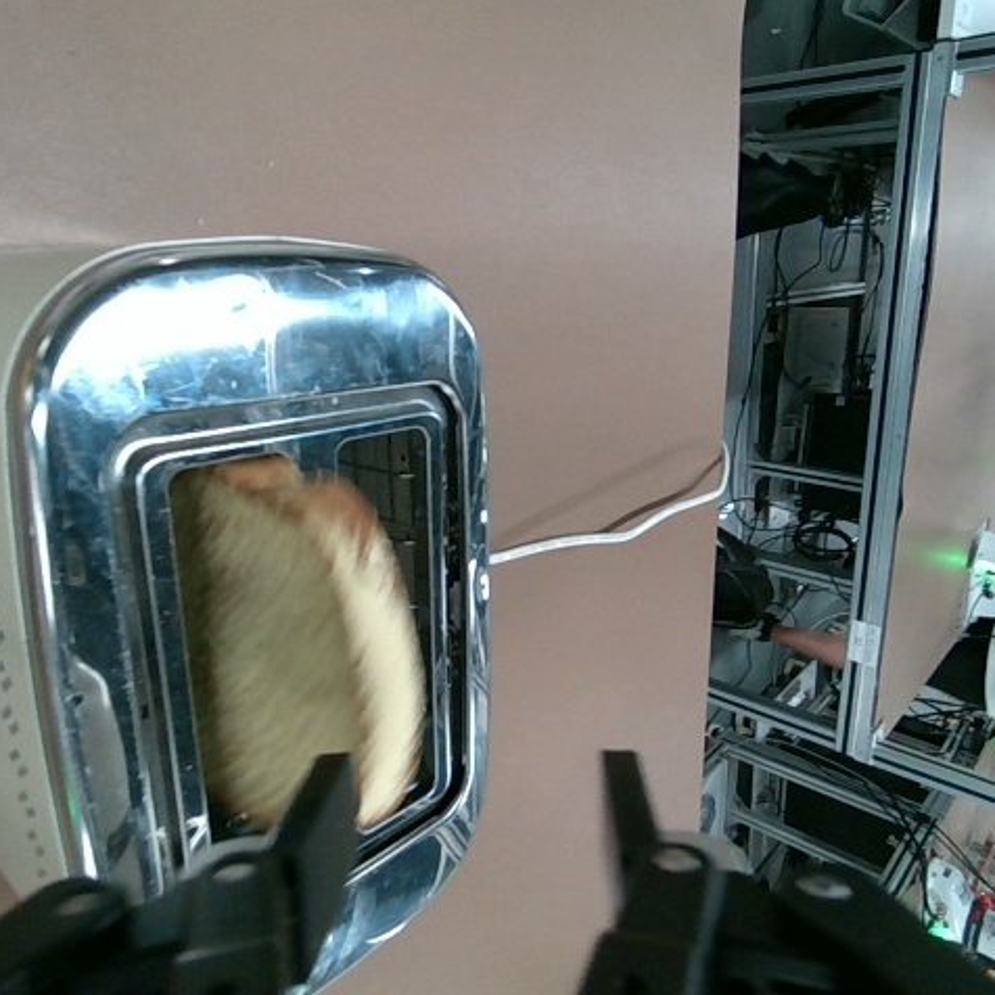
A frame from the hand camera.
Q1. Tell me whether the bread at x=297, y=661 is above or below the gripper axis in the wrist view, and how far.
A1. 1.1 cm up

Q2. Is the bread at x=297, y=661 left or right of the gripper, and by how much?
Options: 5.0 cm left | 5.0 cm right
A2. 5.0 cm left

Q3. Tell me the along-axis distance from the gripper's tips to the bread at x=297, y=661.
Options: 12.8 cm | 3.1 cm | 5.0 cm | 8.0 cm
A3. 5.0 cm

